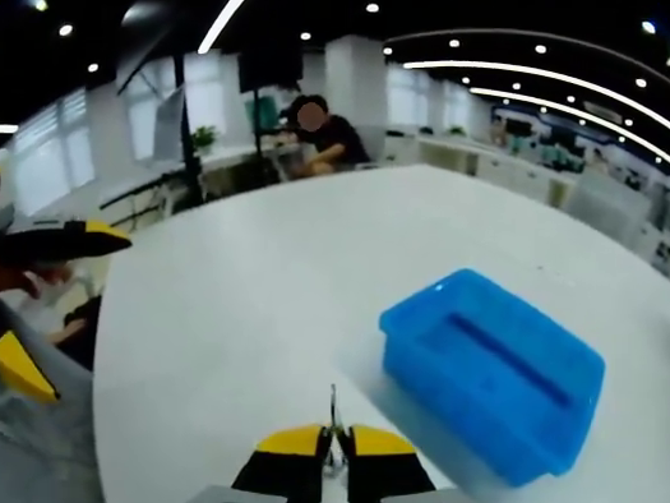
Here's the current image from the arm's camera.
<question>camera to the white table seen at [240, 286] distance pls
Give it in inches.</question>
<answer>I'd estimate 12.5 inches.</answer>
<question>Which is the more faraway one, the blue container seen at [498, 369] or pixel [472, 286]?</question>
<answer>Pixel [472, 286] is further away.</answer>
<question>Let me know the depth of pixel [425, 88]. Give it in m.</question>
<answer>Roughly 4.160 metres.</answer>
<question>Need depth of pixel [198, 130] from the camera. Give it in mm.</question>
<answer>About 2444 millimetres from the camera.</answer>
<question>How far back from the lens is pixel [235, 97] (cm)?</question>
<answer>Close to 317.3 centimetres.</answer>
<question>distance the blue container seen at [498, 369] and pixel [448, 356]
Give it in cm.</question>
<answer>About 5.0 centimetres.</answer>
